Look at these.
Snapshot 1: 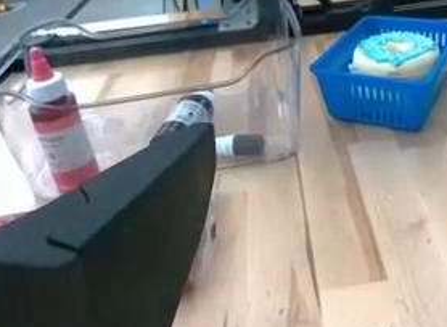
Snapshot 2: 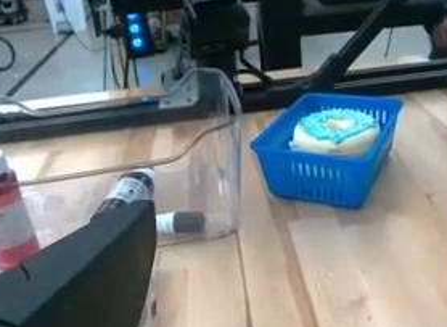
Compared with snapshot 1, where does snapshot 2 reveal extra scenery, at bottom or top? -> top
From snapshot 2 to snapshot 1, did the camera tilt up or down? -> down
